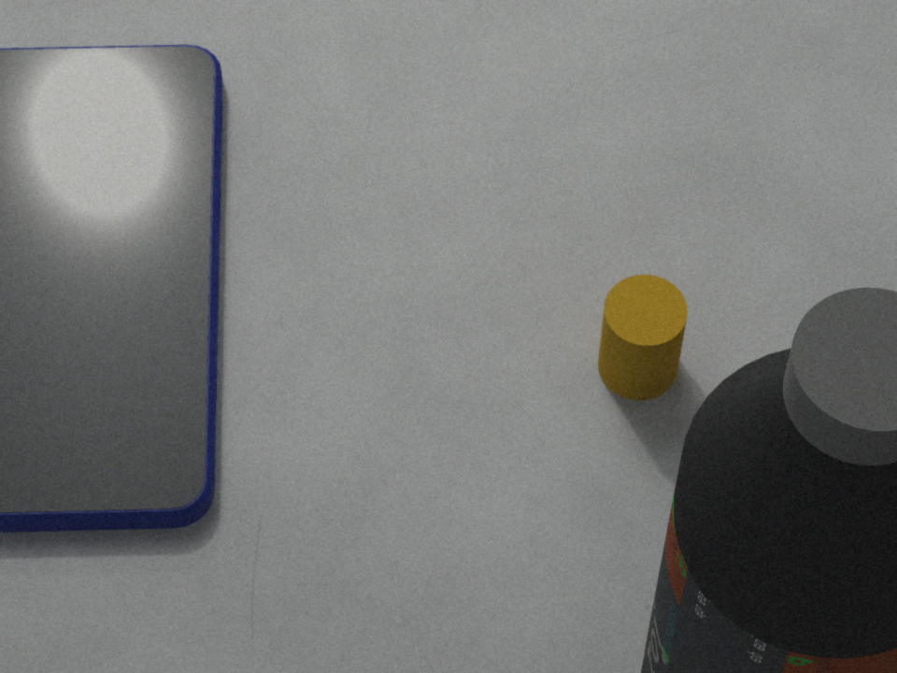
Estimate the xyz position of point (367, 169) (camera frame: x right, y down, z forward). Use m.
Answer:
(-0.021, -0.044, 0.655)

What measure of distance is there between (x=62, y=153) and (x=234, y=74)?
5.4cm

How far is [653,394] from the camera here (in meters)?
0.62

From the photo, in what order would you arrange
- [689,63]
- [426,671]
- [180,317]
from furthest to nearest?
[689,63]
[180,317]
[426,671]

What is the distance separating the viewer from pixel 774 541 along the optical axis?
46.6cm

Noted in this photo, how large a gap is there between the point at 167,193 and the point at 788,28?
17.8 cm

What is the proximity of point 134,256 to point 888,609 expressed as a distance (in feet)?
0.79

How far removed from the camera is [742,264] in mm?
641

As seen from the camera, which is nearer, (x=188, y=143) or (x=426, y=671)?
(x=426, y=671)

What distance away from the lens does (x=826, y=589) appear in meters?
0.47

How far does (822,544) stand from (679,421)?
0.16m

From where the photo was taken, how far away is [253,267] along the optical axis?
639 mm

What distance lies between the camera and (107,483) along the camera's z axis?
23.53 inches

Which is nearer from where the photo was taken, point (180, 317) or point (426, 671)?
point (426, 671)

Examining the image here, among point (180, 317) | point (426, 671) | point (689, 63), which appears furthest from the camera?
point (689, 63)

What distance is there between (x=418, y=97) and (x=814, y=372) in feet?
0.81

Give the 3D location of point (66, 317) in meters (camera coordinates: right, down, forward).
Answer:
(-0.096, -0.005, 0.622)

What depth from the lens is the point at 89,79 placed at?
0.66 meters

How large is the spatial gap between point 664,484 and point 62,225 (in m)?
0.17

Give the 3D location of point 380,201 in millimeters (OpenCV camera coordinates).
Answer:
(-18, -36, 650)

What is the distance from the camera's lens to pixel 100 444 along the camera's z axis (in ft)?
1.98

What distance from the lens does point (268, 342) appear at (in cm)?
62.8
